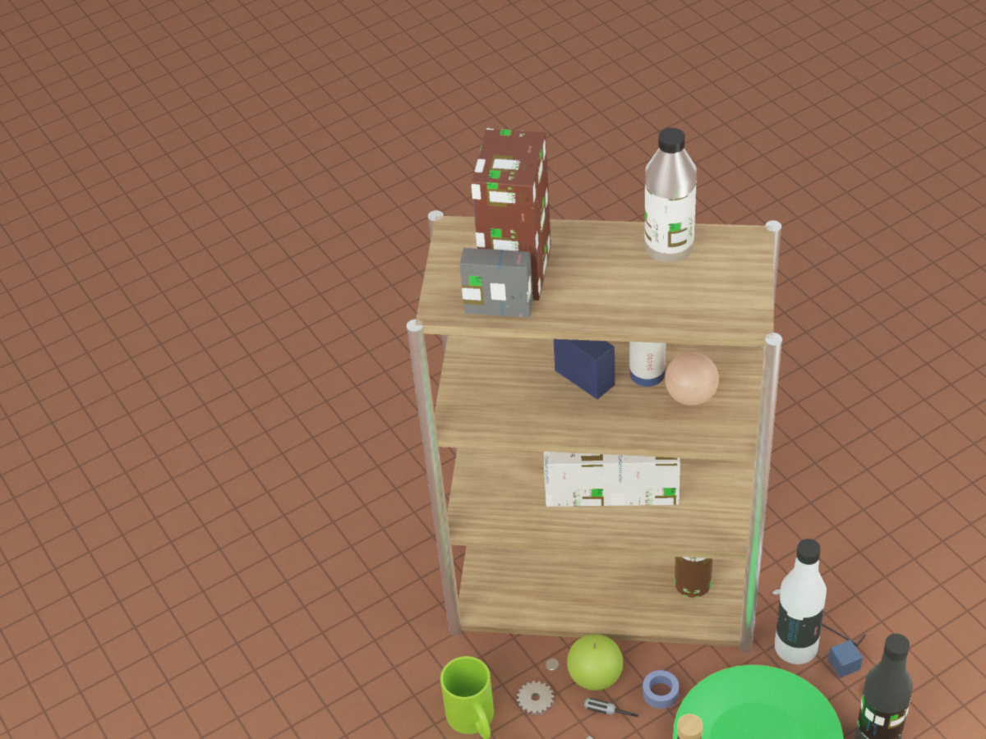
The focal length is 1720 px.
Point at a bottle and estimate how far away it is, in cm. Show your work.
Position in the image: (670, 199)
Endpoints: (645, 195), (695, 195)
Span in pixels = 695 - 645 = 50 px
Real span ~ 5.7 cm
Distance = focal length * real span / span in pixels = 1720 * 5.7 / 50 = 196.1 cm
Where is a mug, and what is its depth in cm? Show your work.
Position in the image: (467, 695)
Endpoints: (443, 701), (492, 695)
Span in pixels = sqrt((492 - 443)**2 + (701 - 695)**2) = 49 px
Real span ~ 6.5 cm
Distance = focal length * real span / span in pixels = 1720 * 6.5 / 49 = 228.2 cm
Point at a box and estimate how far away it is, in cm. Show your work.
Position in the image: (610, 479)
Endpoints: (545, 479), (679, 479)
Span in pixels = 679 - 545 = 134 px
Real span ~ 17.7 cm
Distance = focal length * real span / span in pixels = 1720 * 17.7 / 134 = 227.2 cm
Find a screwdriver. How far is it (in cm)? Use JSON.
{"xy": [604, 707], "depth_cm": 234.1}
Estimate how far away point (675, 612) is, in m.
2.44
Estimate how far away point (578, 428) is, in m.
2.14
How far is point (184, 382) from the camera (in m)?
2.81
